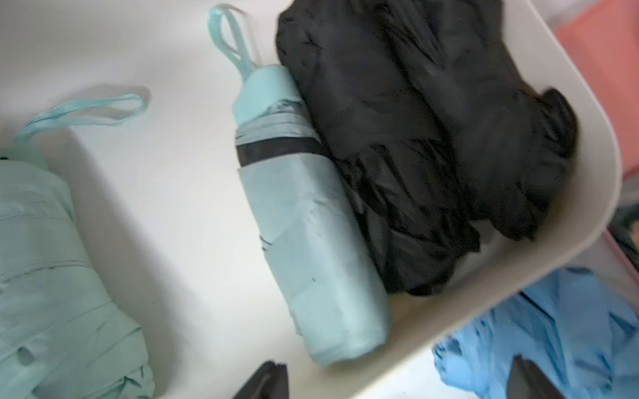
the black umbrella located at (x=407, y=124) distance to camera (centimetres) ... 18.5
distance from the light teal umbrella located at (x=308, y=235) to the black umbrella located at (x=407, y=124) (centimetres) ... 7.5
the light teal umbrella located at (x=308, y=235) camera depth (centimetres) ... 19.0
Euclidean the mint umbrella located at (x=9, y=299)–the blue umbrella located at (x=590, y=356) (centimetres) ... 27.8
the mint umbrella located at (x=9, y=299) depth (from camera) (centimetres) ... 20.1
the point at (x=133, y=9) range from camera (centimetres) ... 25.5
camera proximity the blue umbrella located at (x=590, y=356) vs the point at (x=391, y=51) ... blue umbrella located at (x=590, y=356)
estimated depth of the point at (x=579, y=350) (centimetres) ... 16.1
